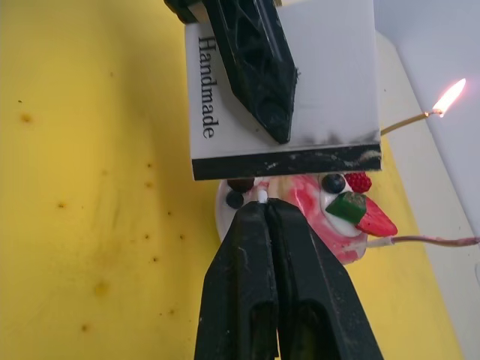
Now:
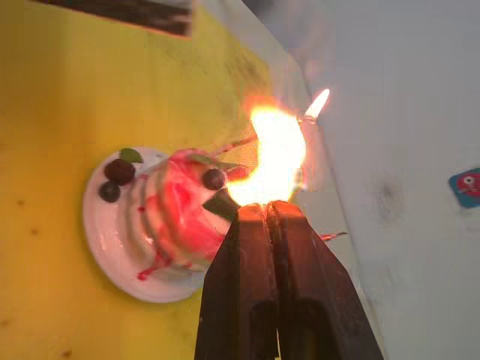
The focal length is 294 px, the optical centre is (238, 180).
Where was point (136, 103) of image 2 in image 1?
hidden
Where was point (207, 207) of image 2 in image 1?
[330, 211]
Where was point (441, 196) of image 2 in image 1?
out of view
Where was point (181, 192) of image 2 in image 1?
[303, 198]
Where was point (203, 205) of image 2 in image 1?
[326, 210]
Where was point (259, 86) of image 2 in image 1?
hidden
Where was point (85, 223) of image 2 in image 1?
[219, 229]
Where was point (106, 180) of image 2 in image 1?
[230, 189]
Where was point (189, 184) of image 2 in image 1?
[310, 190]
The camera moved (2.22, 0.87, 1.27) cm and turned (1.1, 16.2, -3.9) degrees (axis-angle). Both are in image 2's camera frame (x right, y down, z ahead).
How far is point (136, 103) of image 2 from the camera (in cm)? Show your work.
Same point in image 1: hidden, so can't triangulate
Estimated depth ≈ 26.8 cm
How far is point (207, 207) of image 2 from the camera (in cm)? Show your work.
Same point in image 1: (330, 211)
Lens distortion: small
Corrected for the turn = (330, 211) rotated by (-1.1, -16.2, 3.9) degrees = (242, 218)
Disparity in x = 242 - 207 = 35 px
Pixels from centre = 242 - 238 = 4 px
Depth = (focal length · move right - pixels from centre · move ahead) / disparity = (294 · 2.22 - 4 · 1.27) / 35 = (652.68 - 5.08) / 35 = 647.6 / 35 = 18.5 cm
